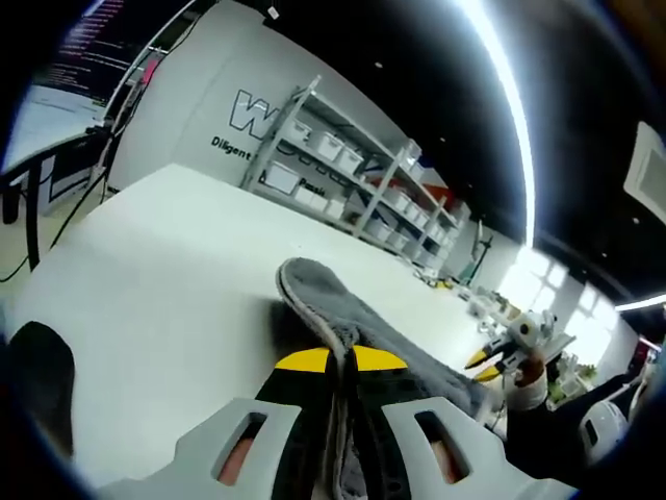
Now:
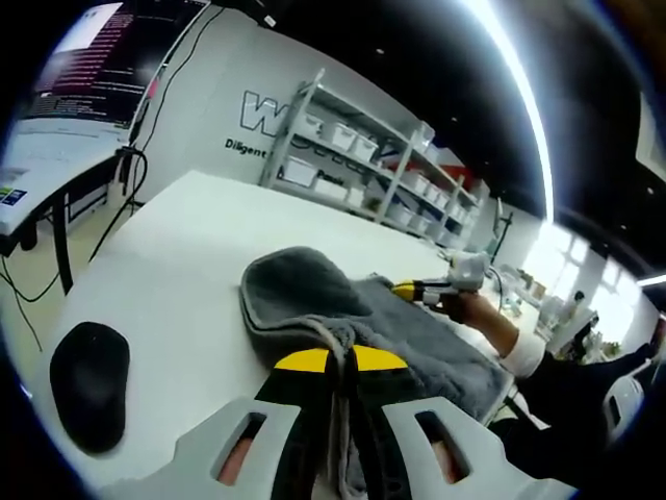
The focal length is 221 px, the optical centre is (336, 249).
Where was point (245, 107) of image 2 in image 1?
[236, 106]
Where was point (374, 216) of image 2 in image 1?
[352, 229]
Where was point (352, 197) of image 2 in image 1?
[332, 209]
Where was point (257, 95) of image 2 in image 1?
[250, 95]
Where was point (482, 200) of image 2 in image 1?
[462, 222]
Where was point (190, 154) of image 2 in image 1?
[176, 148]
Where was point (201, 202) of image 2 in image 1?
[175, 198]
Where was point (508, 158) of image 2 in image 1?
[492, 183]
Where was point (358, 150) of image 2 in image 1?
[343, 162]
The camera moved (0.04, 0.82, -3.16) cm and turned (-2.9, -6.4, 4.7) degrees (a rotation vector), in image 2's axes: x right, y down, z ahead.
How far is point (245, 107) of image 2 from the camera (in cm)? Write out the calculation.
Match in image 1: (236, 106)
Lens distortion: too large to triangulate
Depth ~ 217.3 cm
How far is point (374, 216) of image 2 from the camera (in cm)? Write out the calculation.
Match in image 1: (352, 229)
Lens distortion: small
With the camera's turn undone = (352, 229) rotated by (2.9, 6.4, -4.7) degrees = (375, 215)
Shift in x = 375 - 374 = 1 px, too small to triangulate
Depth ~ 303.4 cm
